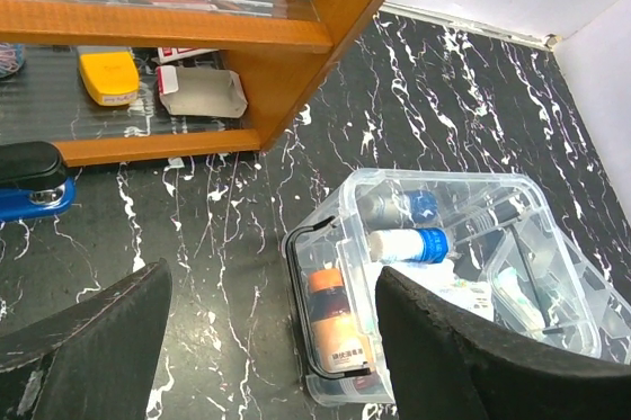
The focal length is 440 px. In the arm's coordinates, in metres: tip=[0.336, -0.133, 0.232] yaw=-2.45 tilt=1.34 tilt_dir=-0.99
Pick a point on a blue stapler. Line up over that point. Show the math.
Blue stapler: at (15, 181)
Going straight down, the gripper lands at: (154, 360)
Error right in the image ≈ -0.111 m
Error up in the image ≈ 0.098 m
Image right, in the arm's axes = (cos(yaw), sin(yaw)) = (cos(-2.45), sin(-2.45)) = (-0.770, -0.638)
Image up, in the arm's axes = (-sin(yaw), cos(yaw)) = (0.638, -0.770)
Move = error right * image right + error up * image up = -0.111 * (-0.770, -0.638) + 0.098 * (0.638, -0.770) = (0.148, -0.005) m
Goal = tip + move = (0.336, -0.133) + (0.148, -0.005) = (0.484, -0.138) m
Length of the move = sqrt(0.148^2 + (-0.005)^2) = 0.148 m
Lined up before the move (within 0.02 m)? 0.148 >= 0.02, so no
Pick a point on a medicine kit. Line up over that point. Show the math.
Medicine kit: at (478, 238)
Going straight down, the gripper lands at: (154, 360)
Error right in the image ≈ 0.300 m
Error up in the image ≈ 0.131 m
Image right, in the arm's axes = (cos(yaw), sin(yaw)) = (cos(-2.45), sin(-2.45)) = (-0.770, -0.638)
Image up, in the arm's axes = (-sin(yaw), cos(yaw)) = (0.638, -0.770)
Move = error right * image right + error up * image up = 0.300 * (-0.770, -0.638) + 0.131 * (0.638, -0.770) = (-0.147, -0.292) m
Goal = tip + move = (0.336, -0.133) + (-0.147, -0.292) = (0.189, -0.425) m
Length of the move = sqrt((-0.147)^2 + (-0.292)^2) = 0.327 m
Lined up before the move (within 0.02 m)? 0.327 >= 0.02, so no
